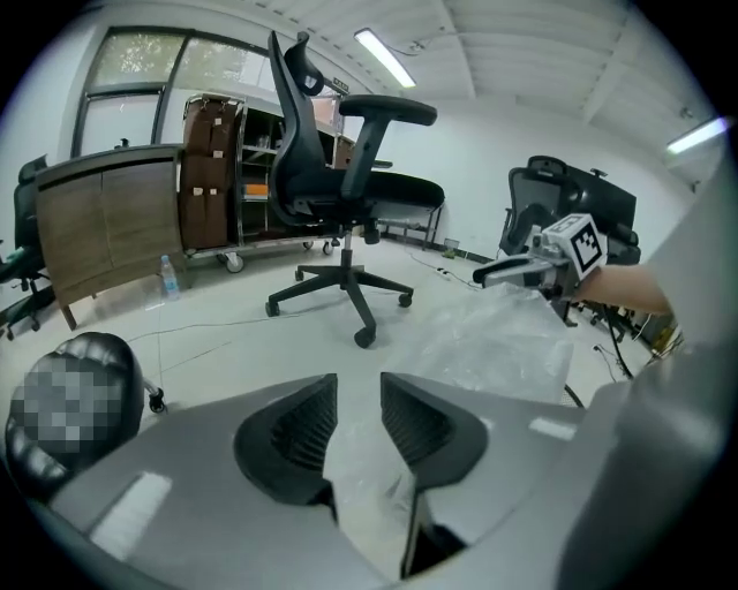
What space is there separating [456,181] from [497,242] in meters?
1.126

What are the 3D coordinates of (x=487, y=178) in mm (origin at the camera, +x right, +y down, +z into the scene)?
(1800, -1684, 1954)

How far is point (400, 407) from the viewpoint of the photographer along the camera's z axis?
8.9cm

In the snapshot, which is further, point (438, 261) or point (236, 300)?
point (438, 261)

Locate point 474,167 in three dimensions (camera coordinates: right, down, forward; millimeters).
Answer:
(1647, -1873, 2004)

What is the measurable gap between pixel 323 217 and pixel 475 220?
8.607 feet

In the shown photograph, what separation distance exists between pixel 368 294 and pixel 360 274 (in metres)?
0.192

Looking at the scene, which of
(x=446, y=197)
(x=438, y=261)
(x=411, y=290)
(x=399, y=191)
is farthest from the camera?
(x=446, y=197)

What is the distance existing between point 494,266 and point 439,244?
280.4 centimetres

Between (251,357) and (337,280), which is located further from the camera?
(337,280)

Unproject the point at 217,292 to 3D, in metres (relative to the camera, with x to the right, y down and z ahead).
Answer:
(-0.745, -0.005, 0.736)

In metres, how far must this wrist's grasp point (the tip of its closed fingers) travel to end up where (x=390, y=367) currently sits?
0.433

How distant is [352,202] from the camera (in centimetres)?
41.8

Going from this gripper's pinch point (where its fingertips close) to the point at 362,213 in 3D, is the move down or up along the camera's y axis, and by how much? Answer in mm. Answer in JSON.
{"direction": "up", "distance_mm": 313}

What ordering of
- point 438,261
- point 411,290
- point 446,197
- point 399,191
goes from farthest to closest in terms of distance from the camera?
1. point 446,197
2. point 438,261
3. point 411,290
4. point 399,191

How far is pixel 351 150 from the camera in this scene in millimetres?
1263

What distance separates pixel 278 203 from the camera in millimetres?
489

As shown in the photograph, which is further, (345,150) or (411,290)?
(345,150)

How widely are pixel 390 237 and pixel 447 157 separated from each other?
1693 millimetres

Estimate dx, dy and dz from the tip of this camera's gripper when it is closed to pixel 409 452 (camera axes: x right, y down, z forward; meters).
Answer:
(0.018, 0.036, -0.034)

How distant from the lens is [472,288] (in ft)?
4.166

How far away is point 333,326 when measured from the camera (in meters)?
0.645

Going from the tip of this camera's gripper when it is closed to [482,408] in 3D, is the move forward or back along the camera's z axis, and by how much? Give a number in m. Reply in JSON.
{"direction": "back", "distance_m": 0.053}

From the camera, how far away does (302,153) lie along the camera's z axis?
0.424 meters

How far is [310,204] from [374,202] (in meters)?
0.188

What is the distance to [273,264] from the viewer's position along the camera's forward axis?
1191 mm

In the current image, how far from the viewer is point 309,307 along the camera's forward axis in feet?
2.443
